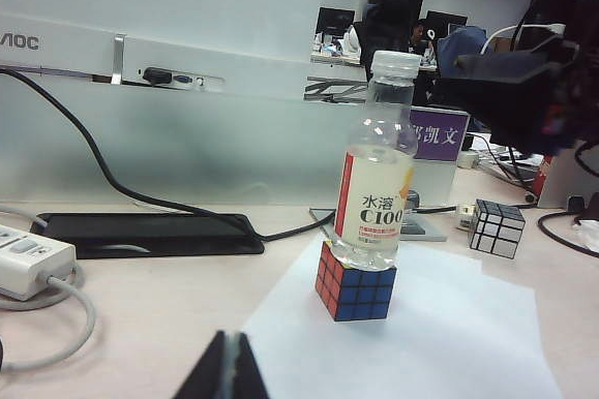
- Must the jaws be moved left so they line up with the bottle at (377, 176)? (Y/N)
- N
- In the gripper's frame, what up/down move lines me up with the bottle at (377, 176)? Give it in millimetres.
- For the arm to point straight at the bottle at (377, 176), its up/down shift in the gripper frame is 143 millimetres down.
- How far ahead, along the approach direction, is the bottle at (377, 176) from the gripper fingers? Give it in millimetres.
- Around 293 millimetres to go.
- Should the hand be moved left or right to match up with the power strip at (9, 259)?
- From what I can see, left.
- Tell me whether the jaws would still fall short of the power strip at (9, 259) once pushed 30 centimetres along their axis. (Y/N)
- N
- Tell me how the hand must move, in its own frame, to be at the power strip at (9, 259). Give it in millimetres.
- Move the gripper 220 millimetres to the left, 195 millimetres down and 240 millimetres forward.
